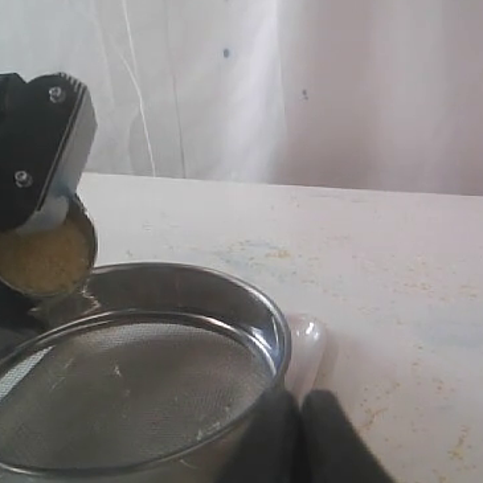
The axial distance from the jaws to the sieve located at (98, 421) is 247 mm.
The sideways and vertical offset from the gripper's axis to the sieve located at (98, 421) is 115 mm to the left and 156 mm down.
